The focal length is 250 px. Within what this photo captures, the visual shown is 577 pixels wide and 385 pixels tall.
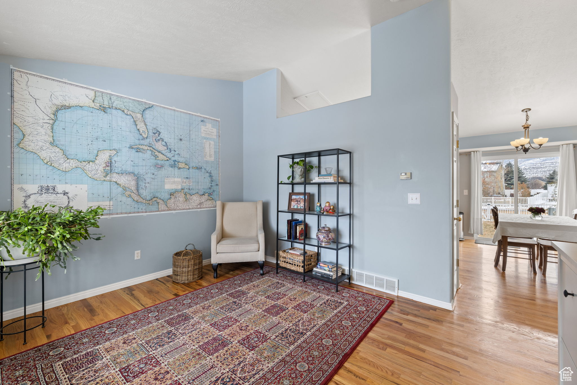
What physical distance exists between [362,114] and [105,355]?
128 inches

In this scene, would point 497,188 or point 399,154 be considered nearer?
point 399,154

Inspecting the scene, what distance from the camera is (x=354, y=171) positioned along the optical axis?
9.98 feet

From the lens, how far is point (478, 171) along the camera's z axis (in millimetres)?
5941

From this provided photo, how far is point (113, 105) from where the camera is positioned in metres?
2.82

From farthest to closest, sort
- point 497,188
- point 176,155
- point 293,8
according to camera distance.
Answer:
point 497,188 → point 176,155 → point 293,8

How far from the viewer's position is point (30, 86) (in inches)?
90.6

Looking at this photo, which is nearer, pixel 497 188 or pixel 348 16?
pixel 348 16

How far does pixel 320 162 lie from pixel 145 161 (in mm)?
2264

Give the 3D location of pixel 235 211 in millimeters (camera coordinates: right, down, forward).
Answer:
(-798, 279, 3691)

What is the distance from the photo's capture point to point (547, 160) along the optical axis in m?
5.34

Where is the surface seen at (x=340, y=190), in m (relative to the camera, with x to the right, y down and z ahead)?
(0.67, -0.02, 3.17)

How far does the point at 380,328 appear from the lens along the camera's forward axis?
2.07m

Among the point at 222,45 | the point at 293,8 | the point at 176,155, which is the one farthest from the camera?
the point at 176,155

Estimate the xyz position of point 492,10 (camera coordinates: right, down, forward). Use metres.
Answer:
(1.91, -1.71, 2.31)

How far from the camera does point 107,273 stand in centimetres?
277

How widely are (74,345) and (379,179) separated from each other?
312cm

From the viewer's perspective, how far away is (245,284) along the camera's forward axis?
9.77 feet

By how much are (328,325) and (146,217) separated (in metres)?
2.49

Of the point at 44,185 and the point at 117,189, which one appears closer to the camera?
the point at 44,185

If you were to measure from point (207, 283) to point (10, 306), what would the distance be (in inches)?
67.5

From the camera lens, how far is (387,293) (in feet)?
9.07

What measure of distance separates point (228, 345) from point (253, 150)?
2.92 m
